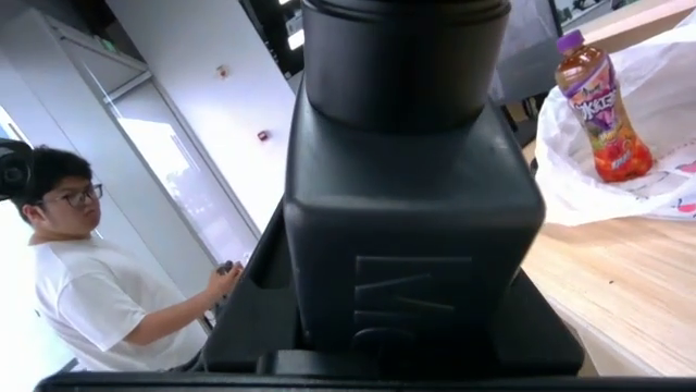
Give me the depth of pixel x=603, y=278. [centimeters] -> 36.0 cm
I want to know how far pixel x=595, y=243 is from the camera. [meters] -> 0.410 m
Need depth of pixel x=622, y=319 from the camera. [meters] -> 0.310 m
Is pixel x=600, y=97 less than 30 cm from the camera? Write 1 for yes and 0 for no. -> 0
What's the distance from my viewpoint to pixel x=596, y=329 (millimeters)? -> 318 mm
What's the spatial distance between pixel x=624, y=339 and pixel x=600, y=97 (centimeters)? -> 31.1 cm
